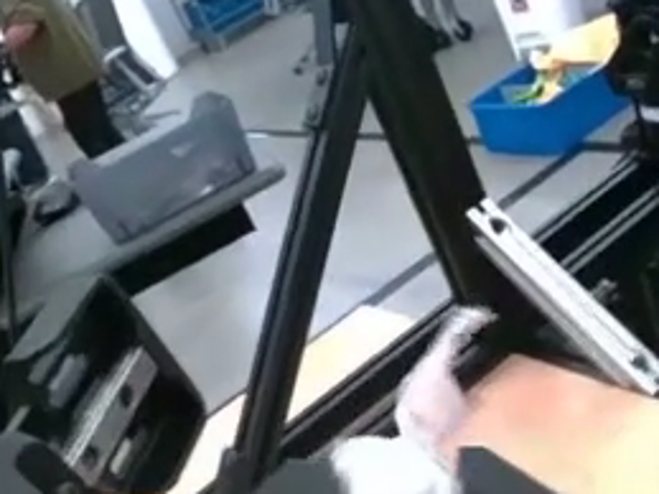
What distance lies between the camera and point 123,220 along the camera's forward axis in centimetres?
90.2

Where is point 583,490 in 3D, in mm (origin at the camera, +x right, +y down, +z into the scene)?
(130, 124, 412)

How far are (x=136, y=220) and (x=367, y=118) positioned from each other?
20.31 inches

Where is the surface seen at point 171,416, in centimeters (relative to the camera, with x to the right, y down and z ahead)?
(-4.4, 4.7, 22.6)

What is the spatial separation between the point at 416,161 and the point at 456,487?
403 mm

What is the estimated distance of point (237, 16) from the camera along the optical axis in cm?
568.7

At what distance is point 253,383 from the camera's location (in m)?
0.46

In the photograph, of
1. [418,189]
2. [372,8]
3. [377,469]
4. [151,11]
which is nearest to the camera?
[377,469]

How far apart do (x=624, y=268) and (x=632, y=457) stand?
194 mm

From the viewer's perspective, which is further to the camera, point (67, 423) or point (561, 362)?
point (561, 362)

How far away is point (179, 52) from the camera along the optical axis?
18.409 feet

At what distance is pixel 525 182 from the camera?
287.8 centimetres

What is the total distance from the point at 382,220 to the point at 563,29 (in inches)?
46.30

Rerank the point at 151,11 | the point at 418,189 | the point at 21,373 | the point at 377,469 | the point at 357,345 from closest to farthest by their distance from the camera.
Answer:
1. the point at 377,469
2. the point at 21,373
3. the point at 418,189
4. the point at 357,345
5. the point at 151,11

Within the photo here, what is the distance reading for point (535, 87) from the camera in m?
3.05

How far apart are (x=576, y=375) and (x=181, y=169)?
0.54m

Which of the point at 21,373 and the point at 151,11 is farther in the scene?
the point at 151,11

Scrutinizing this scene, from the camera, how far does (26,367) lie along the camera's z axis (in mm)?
192

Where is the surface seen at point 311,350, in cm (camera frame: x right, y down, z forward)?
(-1.4, 8.2, 64.4)

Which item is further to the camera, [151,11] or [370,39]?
[151,11]

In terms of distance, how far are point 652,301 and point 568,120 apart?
2399 millimetres

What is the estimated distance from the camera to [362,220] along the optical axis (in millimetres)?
3115

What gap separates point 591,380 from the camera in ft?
1.60
